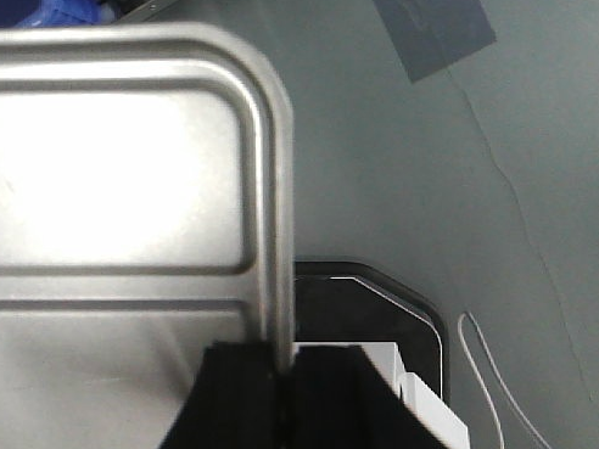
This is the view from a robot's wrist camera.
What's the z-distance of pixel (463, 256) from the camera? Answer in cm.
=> ~97.2 cm
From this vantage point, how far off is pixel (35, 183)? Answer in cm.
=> ~11.6 cm
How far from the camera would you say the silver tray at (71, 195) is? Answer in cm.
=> ~11.7 cm
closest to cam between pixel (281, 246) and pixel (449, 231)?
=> pixel (281, 246)
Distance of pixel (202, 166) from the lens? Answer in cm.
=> ~11.6 cm
